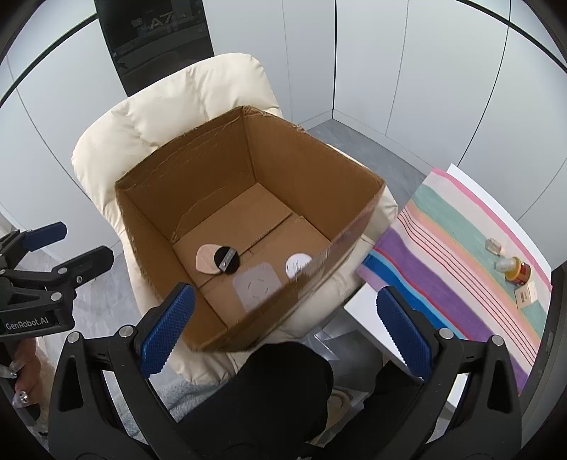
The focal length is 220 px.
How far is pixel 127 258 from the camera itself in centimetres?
33.0

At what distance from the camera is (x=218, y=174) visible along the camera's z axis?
0.438m

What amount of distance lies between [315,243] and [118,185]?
0.378m

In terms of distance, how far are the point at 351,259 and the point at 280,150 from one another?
248 mm

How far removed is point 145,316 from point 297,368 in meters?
0.248

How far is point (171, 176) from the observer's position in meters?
0.355

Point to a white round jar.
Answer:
(297,264)

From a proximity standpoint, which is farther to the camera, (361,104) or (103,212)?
(361,104)

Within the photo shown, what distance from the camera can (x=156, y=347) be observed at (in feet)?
0.212

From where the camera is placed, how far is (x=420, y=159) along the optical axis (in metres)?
1.026

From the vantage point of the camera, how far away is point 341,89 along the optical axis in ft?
3.795

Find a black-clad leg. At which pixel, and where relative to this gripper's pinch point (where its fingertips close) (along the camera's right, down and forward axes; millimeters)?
[276, 381], offset (-11, 164, 95)

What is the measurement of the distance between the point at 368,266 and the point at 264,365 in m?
0.239

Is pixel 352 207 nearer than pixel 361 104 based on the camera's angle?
Yes

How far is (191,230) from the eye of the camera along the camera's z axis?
1.535 feet

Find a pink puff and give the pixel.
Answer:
(205, 260)

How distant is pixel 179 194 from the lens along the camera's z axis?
0.395 meters

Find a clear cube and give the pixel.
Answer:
[493, 243]

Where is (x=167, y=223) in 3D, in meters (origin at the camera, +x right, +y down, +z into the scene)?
(-0.245, -0.002, 0.412)

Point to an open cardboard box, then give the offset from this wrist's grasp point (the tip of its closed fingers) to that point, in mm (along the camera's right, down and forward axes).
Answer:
(301, 170), offset (28, -128, 230)

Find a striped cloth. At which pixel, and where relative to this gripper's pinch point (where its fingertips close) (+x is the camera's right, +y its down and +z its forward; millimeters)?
(460, 255), offset (372, 29, 218)

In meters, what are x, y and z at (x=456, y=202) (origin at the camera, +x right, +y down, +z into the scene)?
(0.426, -0.053, 0.417)

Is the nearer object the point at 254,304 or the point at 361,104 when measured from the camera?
the point at 254,304
